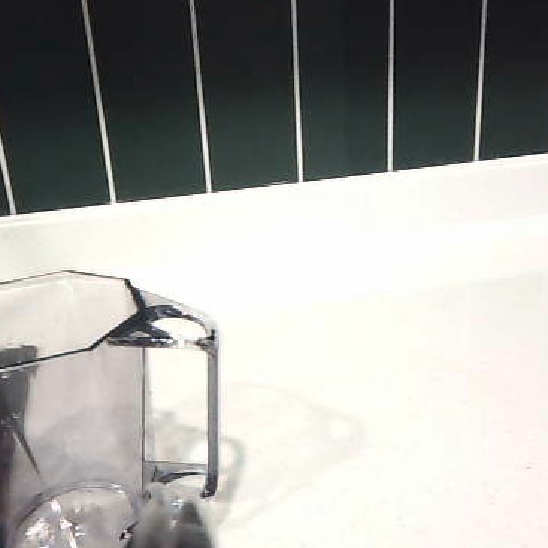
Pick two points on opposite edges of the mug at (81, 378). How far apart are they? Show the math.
Actual size ~ 10.5 cm
Opposite edges: (41, 276), (138, 519)
Size in pixels = sqrt((138 - 41)**2 + (519 - 276)**2) = 262 px
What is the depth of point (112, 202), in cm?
54.2
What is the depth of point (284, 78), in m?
0.533
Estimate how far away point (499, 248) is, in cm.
54.4
